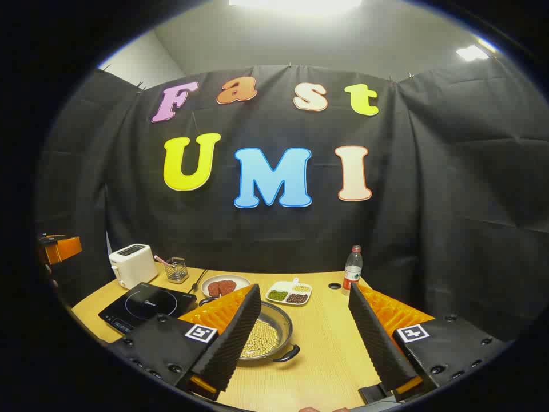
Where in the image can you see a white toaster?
(133, 264)

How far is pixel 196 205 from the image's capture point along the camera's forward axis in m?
0.857

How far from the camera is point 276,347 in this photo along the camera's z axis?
1.029 feet

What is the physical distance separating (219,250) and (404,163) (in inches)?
41.58

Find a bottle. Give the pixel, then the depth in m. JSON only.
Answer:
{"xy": [353, 268], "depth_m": 0.550}

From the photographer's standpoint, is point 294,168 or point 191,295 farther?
point 294,168

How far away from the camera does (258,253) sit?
2.775 ft

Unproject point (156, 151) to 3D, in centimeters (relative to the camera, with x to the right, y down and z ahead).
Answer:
(-68.0, -33.9, 83.6)

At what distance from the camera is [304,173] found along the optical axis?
0.814m

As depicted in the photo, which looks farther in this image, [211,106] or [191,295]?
[211,106]

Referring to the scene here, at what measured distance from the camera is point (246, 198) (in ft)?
2.748

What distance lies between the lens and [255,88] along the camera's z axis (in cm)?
82.5

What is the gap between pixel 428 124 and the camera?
59.2cm

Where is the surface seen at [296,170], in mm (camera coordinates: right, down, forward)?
(97, -182, 817)

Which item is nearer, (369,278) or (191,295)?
(191,295)

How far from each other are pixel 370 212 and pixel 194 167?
2.965ft

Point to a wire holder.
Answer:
(176, 269)

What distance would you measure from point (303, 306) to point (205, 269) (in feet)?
1.865

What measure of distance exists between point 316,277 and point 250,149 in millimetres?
734

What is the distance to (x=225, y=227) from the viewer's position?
33.61 inches
